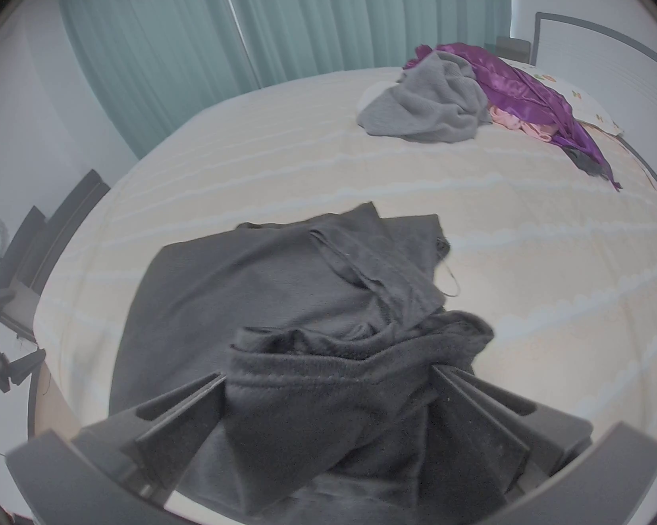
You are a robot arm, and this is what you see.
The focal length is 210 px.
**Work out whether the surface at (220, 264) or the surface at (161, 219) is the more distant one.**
the surface at (161, 219)

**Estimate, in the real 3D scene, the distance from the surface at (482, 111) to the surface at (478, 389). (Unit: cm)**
about 40.7 cm

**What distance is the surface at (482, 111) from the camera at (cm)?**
about 24.4 cm

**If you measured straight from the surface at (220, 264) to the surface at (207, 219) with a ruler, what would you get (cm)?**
about 11.9 cm

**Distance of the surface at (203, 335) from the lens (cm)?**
about 12.6 cm

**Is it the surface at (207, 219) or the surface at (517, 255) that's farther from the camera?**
the surface at (207, 219)

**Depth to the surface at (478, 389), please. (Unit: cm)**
about 5.9 cm

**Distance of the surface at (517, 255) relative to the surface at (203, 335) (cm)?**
about 25.2 cm

